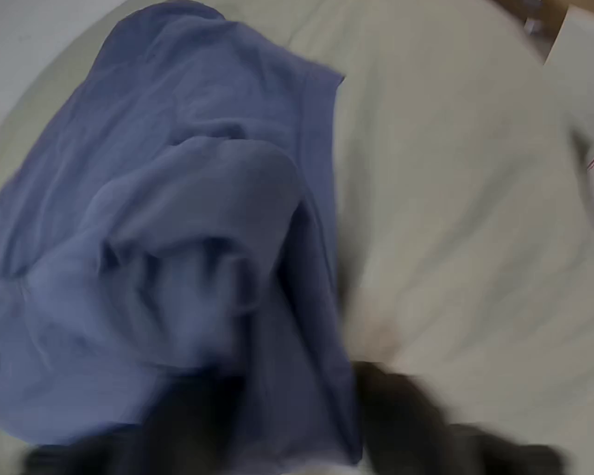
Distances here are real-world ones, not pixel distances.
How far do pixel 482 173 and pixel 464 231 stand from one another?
0.115 ft

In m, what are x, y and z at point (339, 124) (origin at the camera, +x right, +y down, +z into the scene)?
(0.023, -0.060, 0.131)

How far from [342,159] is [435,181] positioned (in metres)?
0.046

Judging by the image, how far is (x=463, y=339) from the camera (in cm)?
9.1

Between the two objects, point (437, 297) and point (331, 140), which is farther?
point (331, 140)

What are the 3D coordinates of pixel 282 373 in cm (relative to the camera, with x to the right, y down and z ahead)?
(-0.6, 5.5, 9.6)

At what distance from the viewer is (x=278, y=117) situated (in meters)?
0.144

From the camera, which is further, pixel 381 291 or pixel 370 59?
pixel 370 59

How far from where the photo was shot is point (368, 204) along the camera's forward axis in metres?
0.115

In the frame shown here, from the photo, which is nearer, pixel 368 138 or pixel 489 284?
pixel 489 284

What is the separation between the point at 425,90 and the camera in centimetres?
12.9

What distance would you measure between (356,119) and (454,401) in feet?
0.473

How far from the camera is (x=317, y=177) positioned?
12.7 centimetres

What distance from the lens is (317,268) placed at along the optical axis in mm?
109

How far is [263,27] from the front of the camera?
17.5 cm

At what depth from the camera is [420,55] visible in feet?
0.455

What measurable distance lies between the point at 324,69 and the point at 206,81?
0.286ft

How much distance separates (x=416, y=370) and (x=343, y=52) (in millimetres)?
189

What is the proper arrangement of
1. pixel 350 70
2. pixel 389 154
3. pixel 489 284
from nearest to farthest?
pixel 489 284
pixel 389 154
pixel 350 70

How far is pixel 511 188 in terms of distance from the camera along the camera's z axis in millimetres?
105

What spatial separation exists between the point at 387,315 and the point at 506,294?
0.059 meters

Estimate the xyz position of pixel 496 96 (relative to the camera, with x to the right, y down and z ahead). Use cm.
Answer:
(12.6, -9.2, 12.1)

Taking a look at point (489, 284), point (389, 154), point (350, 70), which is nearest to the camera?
point (489, 284)
